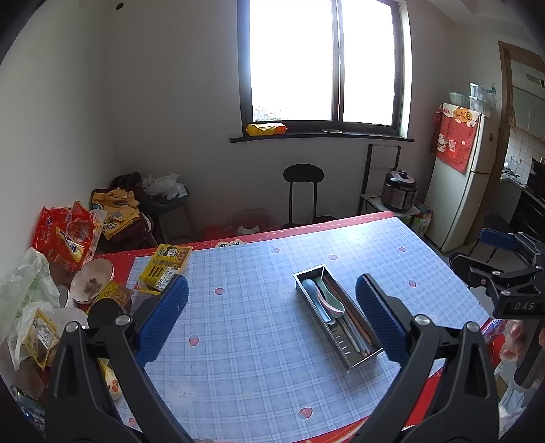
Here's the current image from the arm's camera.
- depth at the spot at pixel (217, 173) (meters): 1.305
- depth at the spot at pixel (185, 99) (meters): 1.023
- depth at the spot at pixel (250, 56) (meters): 1.024
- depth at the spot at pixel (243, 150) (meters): 1.276
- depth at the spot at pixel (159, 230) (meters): 1.086
